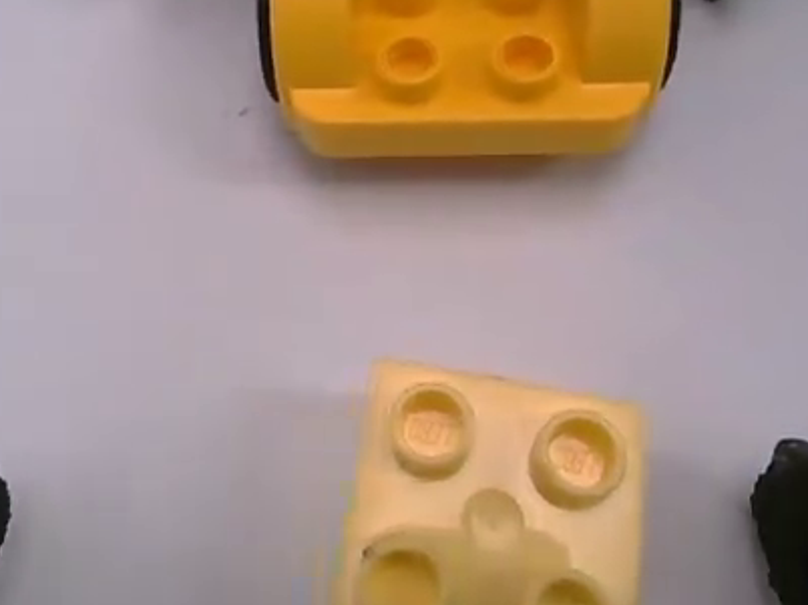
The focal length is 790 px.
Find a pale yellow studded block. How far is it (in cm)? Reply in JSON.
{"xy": [491, 541], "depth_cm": 8.3}
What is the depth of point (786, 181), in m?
0.12
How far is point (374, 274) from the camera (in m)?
0.12
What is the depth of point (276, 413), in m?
0.11
